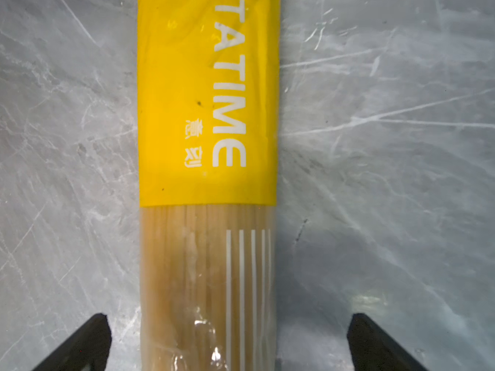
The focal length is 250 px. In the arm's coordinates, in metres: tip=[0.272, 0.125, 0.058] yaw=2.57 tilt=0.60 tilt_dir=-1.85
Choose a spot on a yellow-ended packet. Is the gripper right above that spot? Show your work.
Yellow-ended packet: at (207, 105)
Where the gripper would land: (232, 317)
Offset right in the image ≈ -0.012 m
Offset up in the image ≈ 0.087 m
Image right, in the arm's axes = (cos(yaw), sin(yaw)) = (cos(2.57), sin(2.57)) = (-0.841, 0.541)
Image up, in the arm's axes = (-sin(yaw), cos(yaw)) = (-0.541, -0.841)
Move = offset right · image right + offset up · image up = -0.012 · (-0.841, 0.541) + 0.087 · (-0.541, -0.841) = (-0.037, -0.080) m
Target = tip + move = (0.272, 0.125) + (-0.037, -0.080) = (0.235, 0.045) m
Length of the move = √((-0.037)² + (-0.080)²) = 0.088 m
Lined up (within 0.02 m)? 0.088 ≥ 0.02, so no
